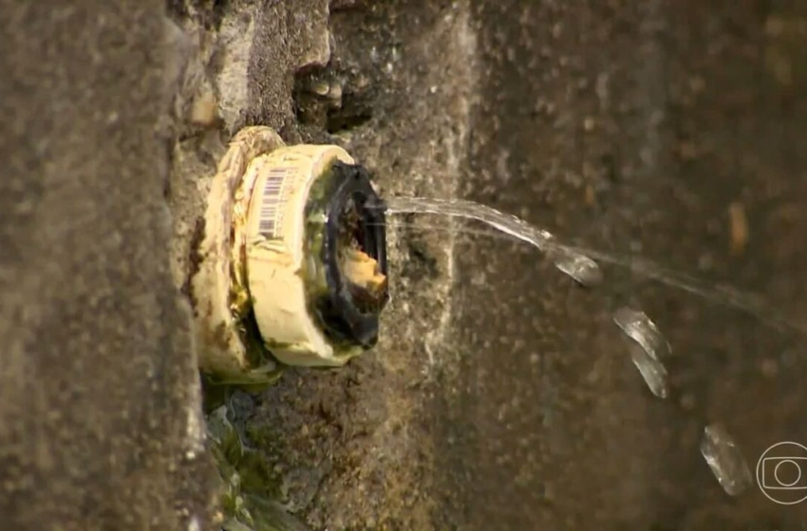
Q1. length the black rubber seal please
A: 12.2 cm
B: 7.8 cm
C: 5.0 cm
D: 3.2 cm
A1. C

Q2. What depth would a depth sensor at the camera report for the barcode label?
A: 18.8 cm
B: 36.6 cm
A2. B

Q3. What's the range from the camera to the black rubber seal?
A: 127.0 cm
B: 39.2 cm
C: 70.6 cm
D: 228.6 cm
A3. B

